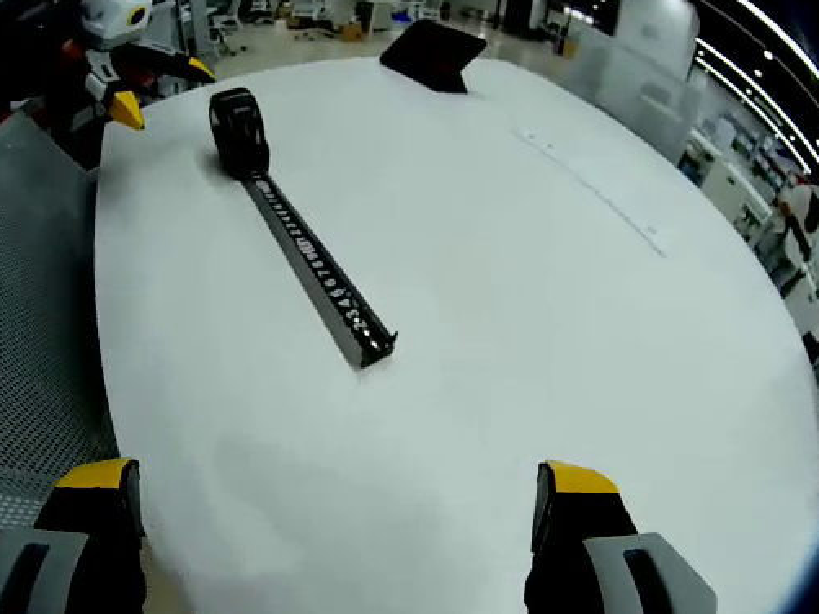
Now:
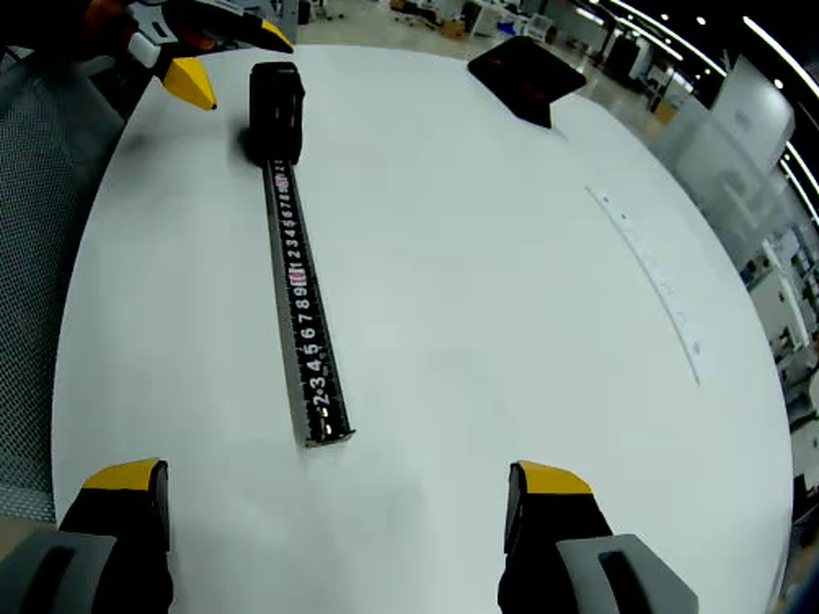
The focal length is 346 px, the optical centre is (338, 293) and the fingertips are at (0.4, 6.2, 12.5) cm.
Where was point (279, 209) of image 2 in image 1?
[272, 207]
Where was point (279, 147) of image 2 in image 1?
[250, 161]
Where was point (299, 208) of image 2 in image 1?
[286, 201]
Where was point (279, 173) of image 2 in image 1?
[258, 180]
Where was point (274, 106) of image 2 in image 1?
[243, 127]
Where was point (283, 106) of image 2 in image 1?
[249, 125]
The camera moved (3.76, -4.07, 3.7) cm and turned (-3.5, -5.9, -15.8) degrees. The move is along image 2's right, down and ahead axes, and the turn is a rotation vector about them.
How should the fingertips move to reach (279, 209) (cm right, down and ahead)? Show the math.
Same point in image 1: (272, 207)
Lens distortion: small
Corrected for the turn = (272, 207) rotated by (3.5, 5.9, 15.8) degrees = (336, 175)
Shift in x = 336 - 279 = 57 px
Pixels from centre = 336 - 338 = -2 px
Depth = (focal length * move right - pixels from centre * move ahead) / shift = (346 * 3.76 - (-2) * 3.7) / 57 = (1300.96 - (-7.4)) / 57 = 1308.36 / 57 = 23.0 cm
Right of the camera: about -4.1 cm
Down from the camera: about -5.7 cm
From the fingertips = (right, down, depth) - fingertips = (-4.1, -5.7, 23.0) - (0.4, 6.2, 12.5) = (-4.5, -11.9, 10.5) cm
Between the fingers? no
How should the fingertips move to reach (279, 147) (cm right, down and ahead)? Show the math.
Same point in image 1: (250, 161)
Lens distortion: small
Corrected for the turn = (250, 161) rotated by (3.5, 5.9, 15.8) degrees = (327, 124)
Shift in x = 327 - 279 = 48 px
Pixels from centre = 327 - 338 = -11 px
Depth = (focal length * move right - pixels from centre * move ahead) / shift = (346 * 3.76 - (-11) * 3.7) / 48 = (1300.96 - (-40.7)) / 48 = 1341.66 / 48 = 28.0 cm
Right of the camera: about -5.1 cm
Down from the camera: about -12.7 cm
From the fingertips = (right, down, depth) - fingertips = (-5.1, -12.7, 28.0) - (0.4, 6.2, 12.5) = (-5.5, -18.9, 15.5) cm
Between the fingers? no
